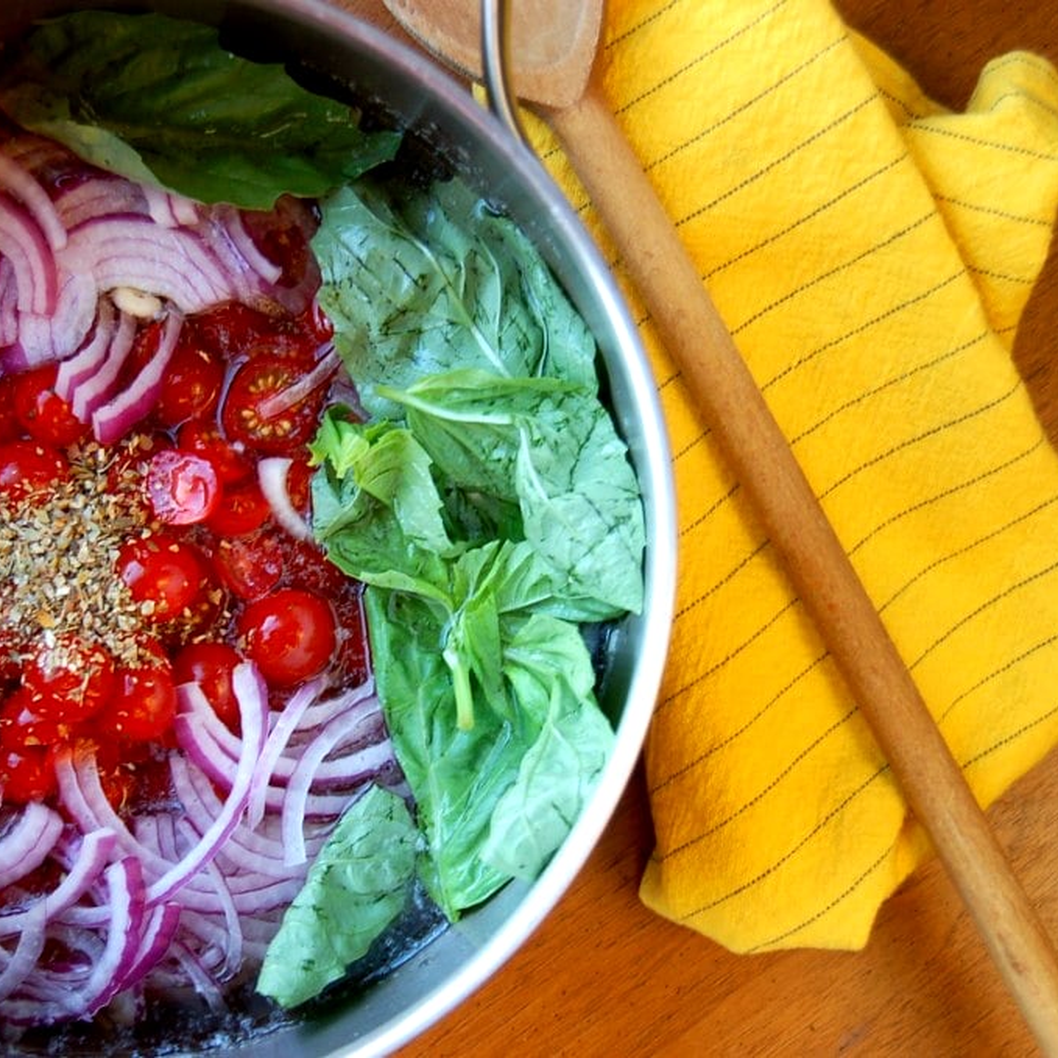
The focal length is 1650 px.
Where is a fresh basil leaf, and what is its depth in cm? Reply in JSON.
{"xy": [186, 111], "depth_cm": 36.6}
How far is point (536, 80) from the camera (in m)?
0.359
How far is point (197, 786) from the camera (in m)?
0.394
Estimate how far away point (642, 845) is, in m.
0.391
